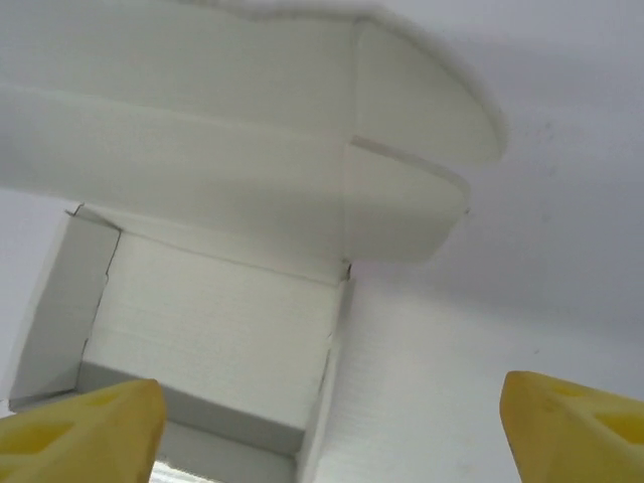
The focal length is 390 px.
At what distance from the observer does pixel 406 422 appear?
20.2 centimetres

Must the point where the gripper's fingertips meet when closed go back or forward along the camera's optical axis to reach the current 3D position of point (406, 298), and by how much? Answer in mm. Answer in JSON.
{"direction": "forward", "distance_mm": 120}

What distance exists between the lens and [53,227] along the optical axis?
0.242 m

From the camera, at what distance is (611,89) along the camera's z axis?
0.223 m

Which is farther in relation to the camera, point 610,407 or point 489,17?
point 489,17

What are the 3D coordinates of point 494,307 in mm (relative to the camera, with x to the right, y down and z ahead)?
(91, 35, 208)

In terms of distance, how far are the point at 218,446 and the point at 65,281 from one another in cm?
12.7

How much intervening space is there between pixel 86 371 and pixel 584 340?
272mm

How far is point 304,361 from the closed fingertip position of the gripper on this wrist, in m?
0.123

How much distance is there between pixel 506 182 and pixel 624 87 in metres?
0.089

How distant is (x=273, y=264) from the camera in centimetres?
21.9

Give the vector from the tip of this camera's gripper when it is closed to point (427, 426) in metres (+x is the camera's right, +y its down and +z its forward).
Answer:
(0.052, 0.059, 0.107)

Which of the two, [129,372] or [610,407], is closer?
[610,407]

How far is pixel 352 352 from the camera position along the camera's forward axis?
211 millimetres

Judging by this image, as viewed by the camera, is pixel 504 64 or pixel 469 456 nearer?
pixel 469 456

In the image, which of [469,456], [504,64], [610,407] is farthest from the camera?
[504,64]

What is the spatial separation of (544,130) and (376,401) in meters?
0.178

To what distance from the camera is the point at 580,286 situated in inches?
8.10

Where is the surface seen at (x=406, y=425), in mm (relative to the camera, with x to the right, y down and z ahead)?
(42, 95, 202)

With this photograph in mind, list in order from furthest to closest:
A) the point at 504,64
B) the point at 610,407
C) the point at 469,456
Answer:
1. the point at 504,64
2. the point at 469,456
3. the point at 610,407

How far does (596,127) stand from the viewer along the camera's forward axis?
22.0 centimetres

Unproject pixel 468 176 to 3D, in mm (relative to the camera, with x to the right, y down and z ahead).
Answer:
(82, -37, 223)

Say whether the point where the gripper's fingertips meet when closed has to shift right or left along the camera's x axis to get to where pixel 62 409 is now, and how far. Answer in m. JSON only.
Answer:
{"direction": "left", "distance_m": 0.052}

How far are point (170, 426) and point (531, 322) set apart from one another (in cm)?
20.1

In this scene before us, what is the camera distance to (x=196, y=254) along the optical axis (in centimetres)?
23.0

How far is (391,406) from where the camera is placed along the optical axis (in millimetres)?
204

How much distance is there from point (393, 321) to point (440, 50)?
16.5 cm
